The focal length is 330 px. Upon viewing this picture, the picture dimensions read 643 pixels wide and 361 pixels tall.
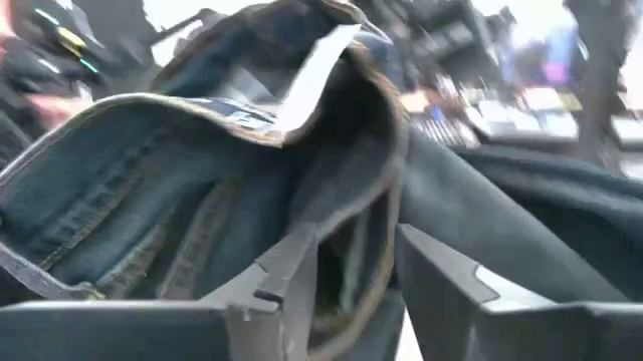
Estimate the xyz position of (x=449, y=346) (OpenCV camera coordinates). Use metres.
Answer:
(0.027, 0.035, 0.069)

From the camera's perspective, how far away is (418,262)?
0.083m

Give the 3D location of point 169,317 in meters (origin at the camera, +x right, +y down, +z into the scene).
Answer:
(-0.016, 0.014, 0.034)

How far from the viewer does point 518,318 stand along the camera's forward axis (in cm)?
4.9

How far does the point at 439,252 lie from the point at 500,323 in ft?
0.095

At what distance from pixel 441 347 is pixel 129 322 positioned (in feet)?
0.212

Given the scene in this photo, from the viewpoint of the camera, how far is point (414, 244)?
87 millimetres

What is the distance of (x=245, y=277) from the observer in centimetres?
6.8

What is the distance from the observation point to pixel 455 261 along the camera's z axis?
76 mm

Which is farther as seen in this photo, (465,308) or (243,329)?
(465,308)

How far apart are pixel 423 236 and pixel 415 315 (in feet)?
0.070

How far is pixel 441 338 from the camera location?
2.84 inches

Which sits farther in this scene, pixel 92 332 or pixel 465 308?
pixel 465 308

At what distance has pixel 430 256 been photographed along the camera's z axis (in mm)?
79

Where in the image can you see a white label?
[322,69]

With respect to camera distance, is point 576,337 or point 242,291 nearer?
point 576,337

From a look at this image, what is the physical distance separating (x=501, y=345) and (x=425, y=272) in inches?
1.13

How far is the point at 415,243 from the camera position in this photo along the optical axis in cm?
8.7
